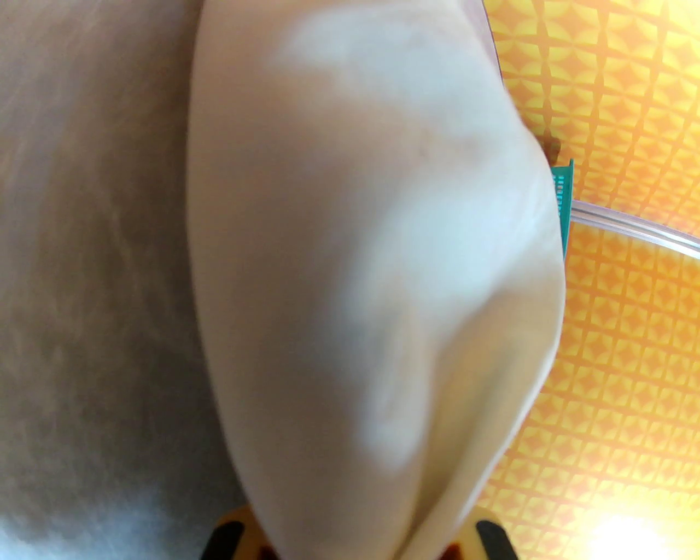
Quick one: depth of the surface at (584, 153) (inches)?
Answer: 19
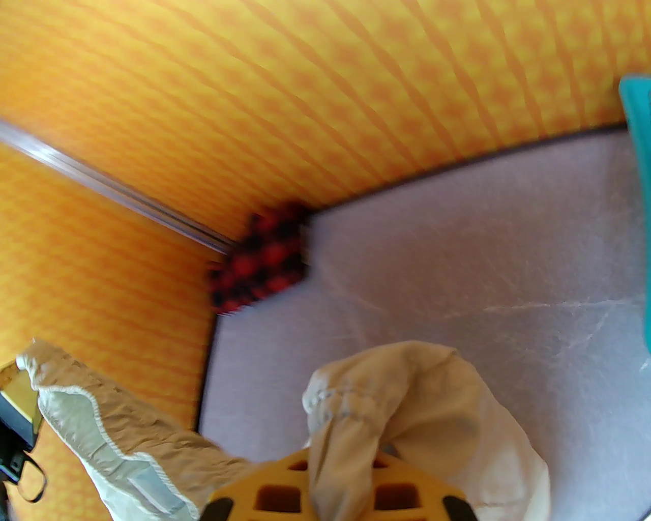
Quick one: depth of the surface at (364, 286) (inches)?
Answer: 21
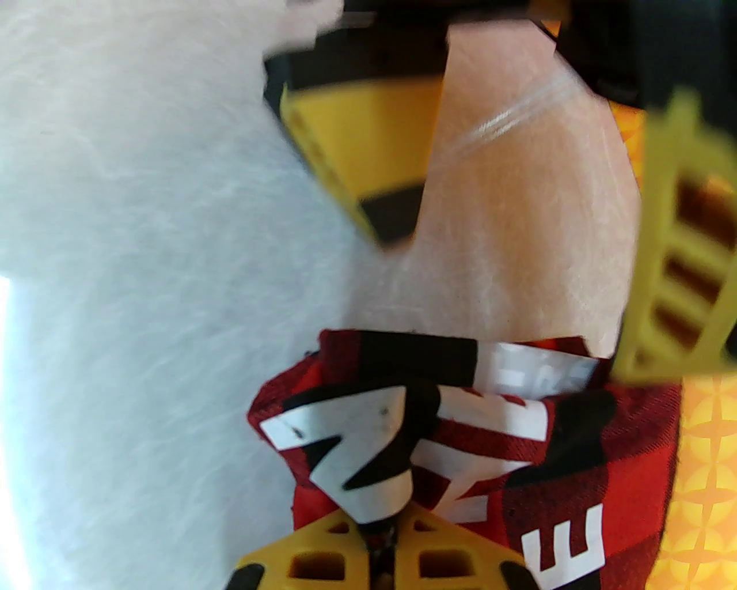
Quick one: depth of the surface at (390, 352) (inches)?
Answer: 4
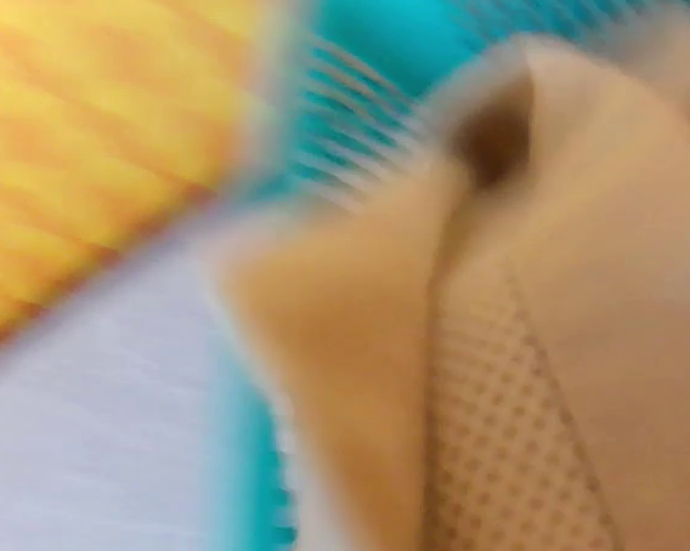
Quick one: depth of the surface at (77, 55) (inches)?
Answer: 14
